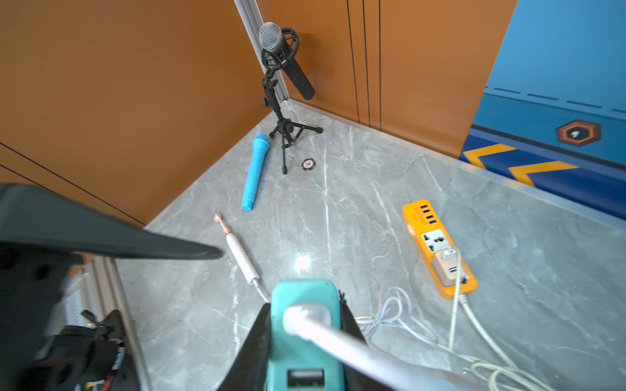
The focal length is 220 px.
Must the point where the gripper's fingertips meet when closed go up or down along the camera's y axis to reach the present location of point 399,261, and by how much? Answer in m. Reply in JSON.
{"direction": "down", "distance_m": 0.071}

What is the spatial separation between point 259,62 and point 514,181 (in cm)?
74.3

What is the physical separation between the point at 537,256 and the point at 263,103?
0.592 m

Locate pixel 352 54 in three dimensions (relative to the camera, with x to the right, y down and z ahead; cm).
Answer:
(11.0, -29.9, 51.6)

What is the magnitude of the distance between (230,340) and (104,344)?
25.6 cm

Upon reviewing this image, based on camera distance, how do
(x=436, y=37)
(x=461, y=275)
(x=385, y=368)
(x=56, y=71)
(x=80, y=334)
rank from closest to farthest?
(x=385, y=368), (x=461, y=275), (x=436, y=37), (x=80, y=334), (x=56, y=71)

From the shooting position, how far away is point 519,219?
39.0cm

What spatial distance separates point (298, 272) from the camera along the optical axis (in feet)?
1.465

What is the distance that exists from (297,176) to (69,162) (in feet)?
1.776

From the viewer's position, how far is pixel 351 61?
52.9 cm

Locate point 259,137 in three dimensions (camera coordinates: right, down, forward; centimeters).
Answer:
(-13.8, -14.7, 64.9)

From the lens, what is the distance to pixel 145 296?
520 millimetres

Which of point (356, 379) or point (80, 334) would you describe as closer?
point (356, 379)

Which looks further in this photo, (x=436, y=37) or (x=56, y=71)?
(x=56, y=71)

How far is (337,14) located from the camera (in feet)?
1.546

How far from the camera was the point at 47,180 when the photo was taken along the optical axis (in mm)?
505

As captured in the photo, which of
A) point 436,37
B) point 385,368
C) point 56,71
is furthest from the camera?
point 56,71

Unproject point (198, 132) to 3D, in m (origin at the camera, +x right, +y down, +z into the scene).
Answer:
(-0.340, -0.171, 0.691)

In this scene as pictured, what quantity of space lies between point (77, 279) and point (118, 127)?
41.3cm

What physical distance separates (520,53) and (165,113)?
30.01 inches

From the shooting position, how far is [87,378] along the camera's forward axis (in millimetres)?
396

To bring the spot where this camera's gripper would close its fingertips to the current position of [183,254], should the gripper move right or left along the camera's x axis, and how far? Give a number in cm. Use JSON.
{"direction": "left", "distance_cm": 5.7}

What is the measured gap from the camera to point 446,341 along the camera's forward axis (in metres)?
0.329

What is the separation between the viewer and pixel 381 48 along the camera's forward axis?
17.89 inches

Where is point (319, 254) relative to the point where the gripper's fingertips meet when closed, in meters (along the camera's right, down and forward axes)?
(0.027, 0.073, 0.359)

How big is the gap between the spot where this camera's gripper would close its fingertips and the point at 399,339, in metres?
0.336
